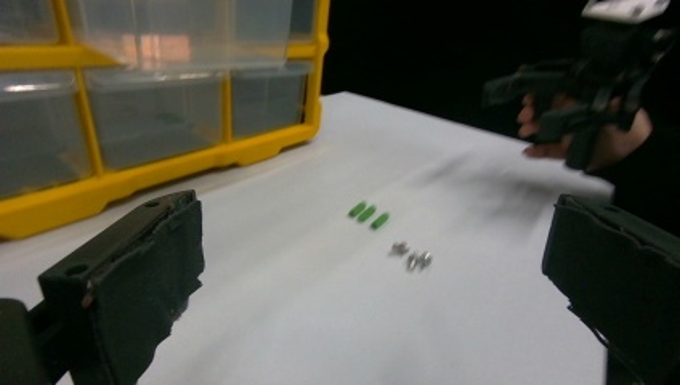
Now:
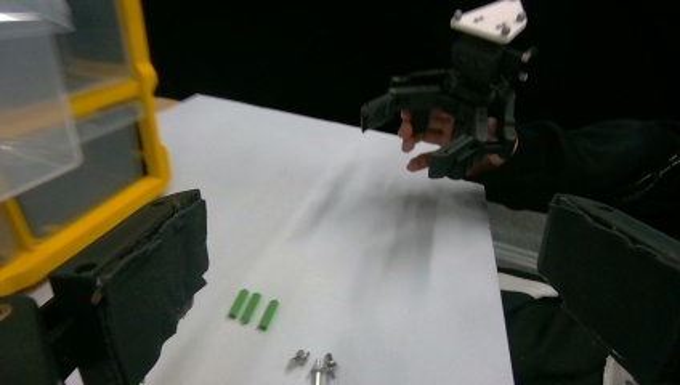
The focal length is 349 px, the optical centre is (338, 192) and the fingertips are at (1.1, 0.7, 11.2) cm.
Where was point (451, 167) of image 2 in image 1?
[561, 129]
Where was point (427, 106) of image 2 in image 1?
[550, 90]
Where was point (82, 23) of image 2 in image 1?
out of view
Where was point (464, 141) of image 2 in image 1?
[578, 107]
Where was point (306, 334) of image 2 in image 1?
[409, 239]
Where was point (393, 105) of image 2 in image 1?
[516, 85]
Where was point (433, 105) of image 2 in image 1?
[556, 88]
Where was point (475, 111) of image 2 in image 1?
[598, 91]
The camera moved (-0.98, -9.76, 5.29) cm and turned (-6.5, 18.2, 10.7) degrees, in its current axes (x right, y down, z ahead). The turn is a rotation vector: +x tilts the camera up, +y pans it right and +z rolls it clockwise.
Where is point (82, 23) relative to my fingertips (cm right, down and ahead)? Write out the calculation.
In image 1: out of view, so can't triangulate
Estimated depth: about 23.9 cm
Right of the camera: about -17.7 cm
Down from the camera: about -11.7 cm
From the fingertips = (right, down, depth) - fingertips = (-17.7, -11.7, 23.9) - (1.1, 0.7, 11.2) = (-18.8, -12.4, 12.7) cm
Between the fingers? no
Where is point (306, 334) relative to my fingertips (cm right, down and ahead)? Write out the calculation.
In image 1: (409, 239)
Lens distortion: small
With the camera's turn undone = (409, 239) rotated by (6.5, -18.2, -10.7) degrees = (301, 195)
Disparity in y = 195 - 334 = -139 px
Pixels from centre = 195 - 192 = 3 px
Depth = (focal length * move down - pixels from centre * move ahead) / disparity = (349 * (-9.76) - 3 * 5.29) / (-139) = (-3406.24 - 15.87) / (-139) = -3422.11 / (-139) = 24.6 cm
Right of the camera: about -2.2 cm
Down from the camera: about 10.2 cm
From the fingertips = (right, down, depth) - fingertips = (-2.2, 10.2, 24.6) - (1.1, 0.7, 11.2) = (-3.3, 9.5, 13.4) cm
Between the fingers? no
